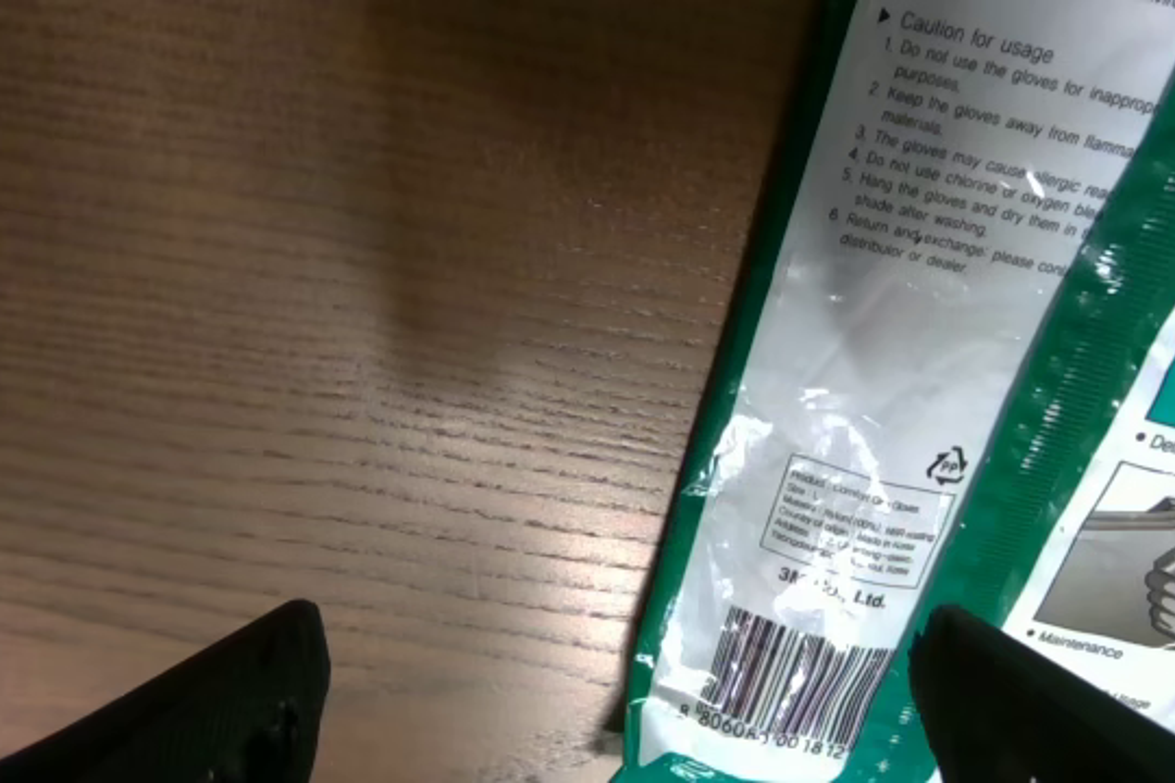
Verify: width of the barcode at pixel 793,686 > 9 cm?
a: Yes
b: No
b: No
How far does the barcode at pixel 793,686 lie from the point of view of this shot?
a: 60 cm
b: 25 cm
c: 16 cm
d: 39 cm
c: 16 cm
